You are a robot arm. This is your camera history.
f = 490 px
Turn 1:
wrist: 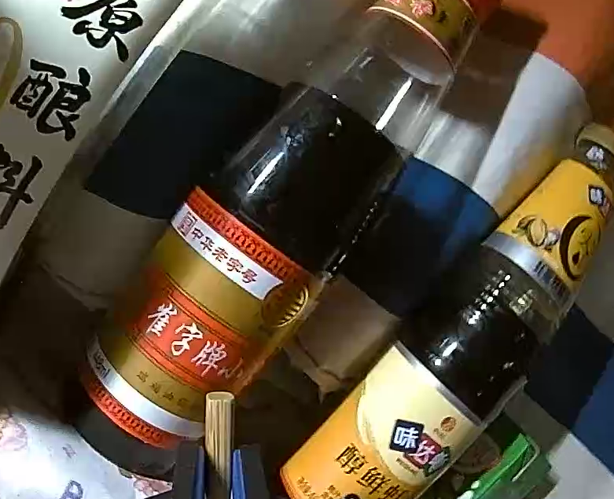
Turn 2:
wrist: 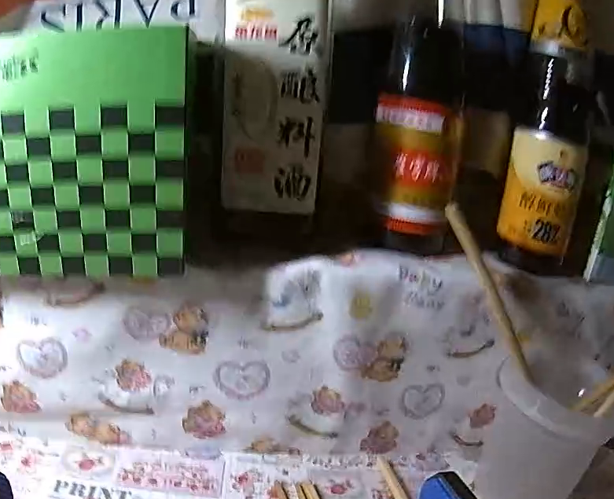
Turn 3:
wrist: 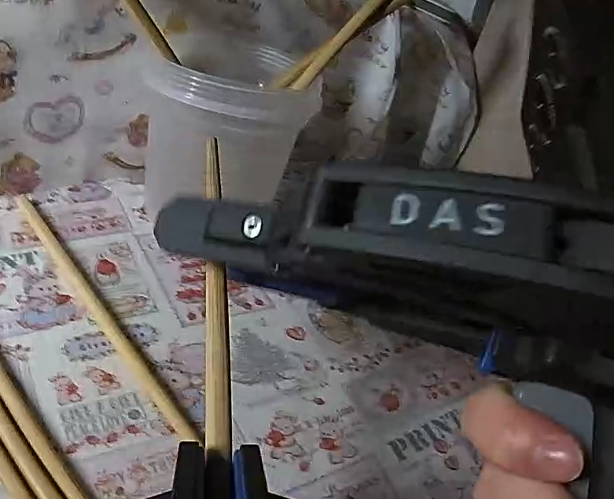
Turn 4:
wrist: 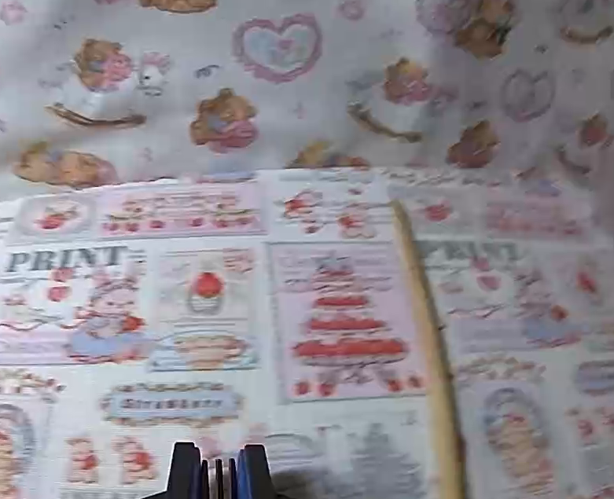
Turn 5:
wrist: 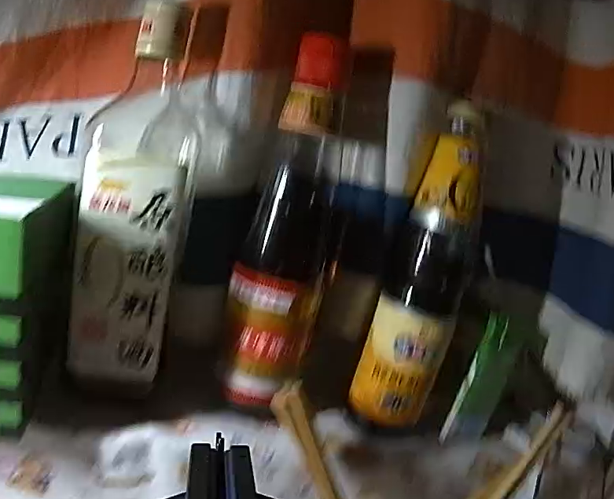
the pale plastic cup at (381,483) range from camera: 326 mm
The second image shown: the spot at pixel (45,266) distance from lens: 237 mm
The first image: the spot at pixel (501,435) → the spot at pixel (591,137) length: 157 mm
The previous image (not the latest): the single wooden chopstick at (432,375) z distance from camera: 162 mm
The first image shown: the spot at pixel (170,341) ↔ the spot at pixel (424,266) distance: 114 mm
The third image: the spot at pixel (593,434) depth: 101 mm
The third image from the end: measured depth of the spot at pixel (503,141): 424 mm
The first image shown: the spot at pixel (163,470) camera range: 170 mm
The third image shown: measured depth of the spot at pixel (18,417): 156 mm
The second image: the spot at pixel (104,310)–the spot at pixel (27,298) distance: 51 mm
